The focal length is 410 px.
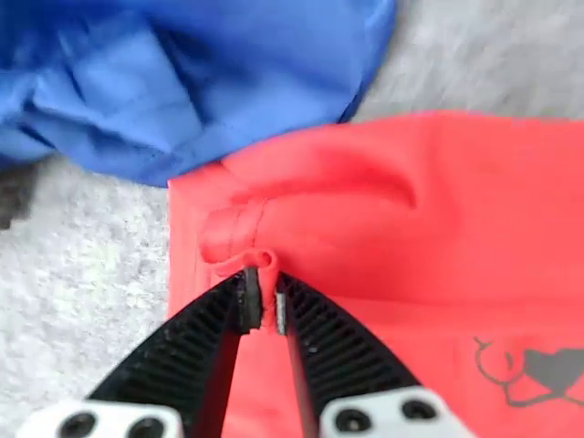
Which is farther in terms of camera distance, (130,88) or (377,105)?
(377,105)

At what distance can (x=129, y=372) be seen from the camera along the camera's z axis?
0.085 metres

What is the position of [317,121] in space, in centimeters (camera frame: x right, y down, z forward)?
(1.2, -3.1, 14.0)

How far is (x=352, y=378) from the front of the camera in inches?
3.26

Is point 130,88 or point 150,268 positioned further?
point 150,268

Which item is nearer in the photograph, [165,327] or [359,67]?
[165,327]

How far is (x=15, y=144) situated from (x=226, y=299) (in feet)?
0.256

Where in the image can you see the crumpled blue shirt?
[183, 74]

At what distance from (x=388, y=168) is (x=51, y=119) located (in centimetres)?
10.3

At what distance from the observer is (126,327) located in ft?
0.604

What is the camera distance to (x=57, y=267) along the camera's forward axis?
172mm

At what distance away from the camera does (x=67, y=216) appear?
163 millimetres

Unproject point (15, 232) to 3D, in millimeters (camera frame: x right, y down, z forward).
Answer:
(-106, 7, 166)

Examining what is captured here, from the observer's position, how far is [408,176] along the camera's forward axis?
132mm

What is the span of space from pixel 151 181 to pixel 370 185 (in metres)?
0.077

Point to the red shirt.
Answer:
(438, 210)

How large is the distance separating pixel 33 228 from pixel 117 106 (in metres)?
0.088

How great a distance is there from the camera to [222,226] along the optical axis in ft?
0.469

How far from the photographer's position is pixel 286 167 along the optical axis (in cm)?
13.9
